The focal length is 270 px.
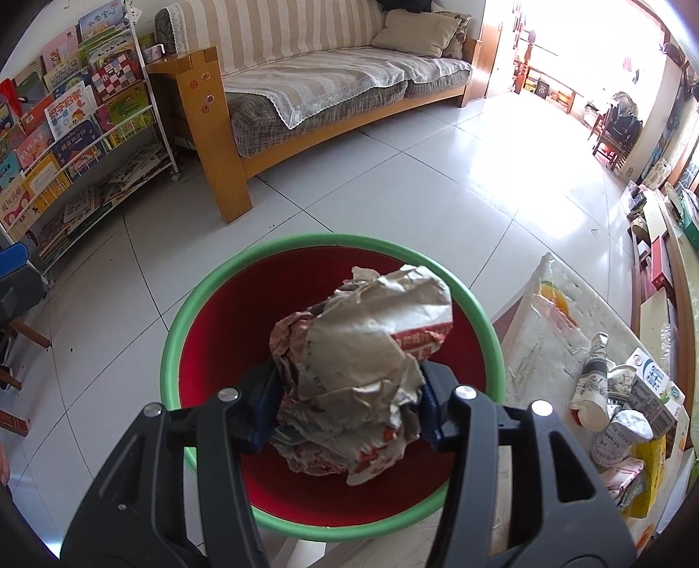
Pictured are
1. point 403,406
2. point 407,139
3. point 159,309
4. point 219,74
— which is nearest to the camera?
point 403,406

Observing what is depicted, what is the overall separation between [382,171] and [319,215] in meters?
0.360

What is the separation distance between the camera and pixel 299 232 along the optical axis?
0.854 metres

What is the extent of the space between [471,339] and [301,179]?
96.6 centimetres

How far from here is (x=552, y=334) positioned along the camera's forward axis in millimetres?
210

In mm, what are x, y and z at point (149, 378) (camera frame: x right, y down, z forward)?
(-554, 294, 559)

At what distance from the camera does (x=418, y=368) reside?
0.092 meters

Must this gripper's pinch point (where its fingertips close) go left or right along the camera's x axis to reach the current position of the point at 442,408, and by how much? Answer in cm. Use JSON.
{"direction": "right", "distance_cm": 2.9}

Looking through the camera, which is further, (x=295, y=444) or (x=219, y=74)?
(x=219, y=74)

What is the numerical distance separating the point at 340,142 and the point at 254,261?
114.3cm

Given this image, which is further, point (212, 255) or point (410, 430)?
point (212, 255)

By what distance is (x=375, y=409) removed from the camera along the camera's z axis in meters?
0.084

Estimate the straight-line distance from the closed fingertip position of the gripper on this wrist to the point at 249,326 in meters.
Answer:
0.156

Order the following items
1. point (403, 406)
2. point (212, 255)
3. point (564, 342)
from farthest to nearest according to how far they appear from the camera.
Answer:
point (212, 255)
point (564, 342)
point (403, 406)

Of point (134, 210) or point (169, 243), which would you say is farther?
point (134, 210)

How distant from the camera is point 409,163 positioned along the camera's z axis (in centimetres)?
110.6

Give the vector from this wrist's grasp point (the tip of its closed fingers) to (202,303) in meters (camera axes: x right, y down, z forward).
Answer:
(-0.114, -0.014, 0.057)

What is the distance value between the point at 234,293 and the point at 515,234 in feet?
3.415

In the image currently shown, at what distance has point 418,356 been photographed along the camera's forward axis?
0.324 feet

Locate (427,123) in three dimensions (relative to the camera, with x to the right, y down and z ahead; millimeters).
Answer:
(479, -901, 1383)

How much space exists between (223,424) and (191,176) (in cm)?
129.8

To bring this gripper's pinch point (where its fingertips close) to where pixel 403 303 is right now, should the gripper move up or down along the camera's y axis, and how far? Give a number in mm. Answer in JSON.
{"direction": "up", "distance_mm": 25}

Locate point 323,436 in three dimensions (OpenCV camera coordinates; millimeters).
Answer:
(-9, 60, 86)

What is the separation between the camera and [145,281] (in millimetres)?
730

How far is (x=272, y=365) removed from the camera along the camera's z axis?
99mm

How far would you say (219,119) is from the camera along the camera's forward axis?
1.940 ft

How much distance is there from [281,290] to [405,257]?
0.391 ft
